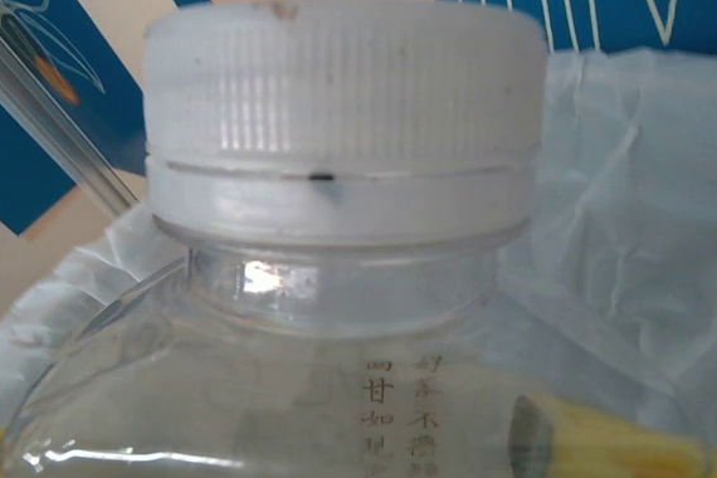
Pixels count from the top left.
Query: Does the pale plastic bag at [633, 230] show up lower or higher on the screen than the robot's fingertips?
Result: In the picture, the pale plastic bag at [633, 230] appears higher than the robot's fingertips.
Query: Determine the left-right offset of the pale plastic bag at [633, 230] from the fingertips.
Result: Should be 0.095 metres to the right.
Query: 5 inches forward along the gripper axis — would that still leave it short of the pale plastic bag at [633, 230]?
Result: No.
